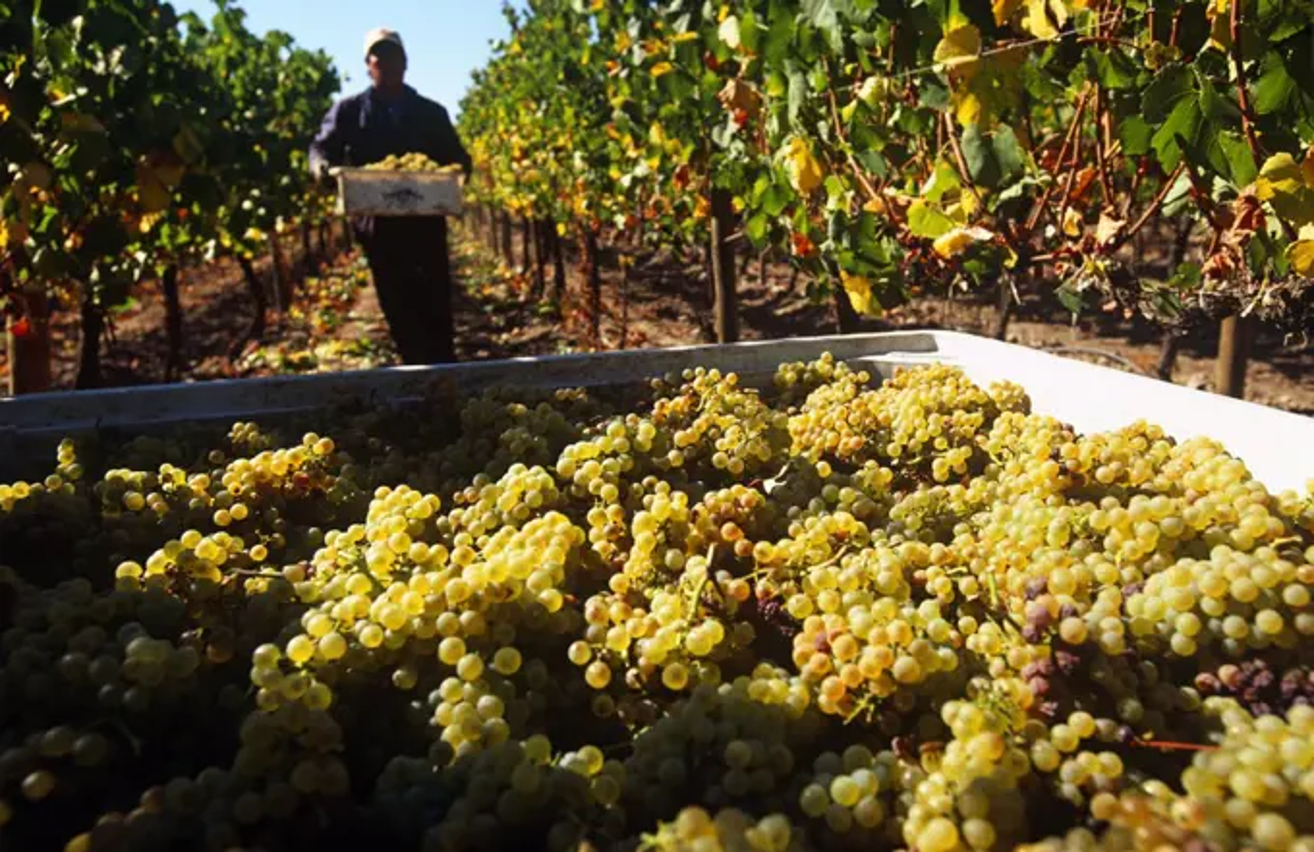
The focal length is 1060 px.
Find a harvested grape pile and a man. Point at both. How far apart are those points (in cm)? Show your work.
Harvested grape pile: at (408, 165), depth ≈ 456.8 cm
Man: at (397, 238), depth ≈ 489.4 cm
Difference across the image ≈ 29.0 cm
Depth difference = 489.4 − 456.8 = 32.6 cm
Straight-line distance = √(difference across the image² + depth difference²) = √(29.0² + 32.6²) = 43.6 cm
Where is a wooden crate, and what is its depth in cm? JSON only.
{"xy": [399, 194], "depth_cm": 428.4}
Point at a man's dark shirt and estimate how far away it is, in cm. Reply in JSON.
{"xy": [387, 130], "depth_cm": 492.2}
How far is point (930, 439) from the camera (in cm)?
242.8
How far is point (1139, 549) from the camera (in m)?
1.946
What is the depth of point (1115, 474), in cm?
218.6
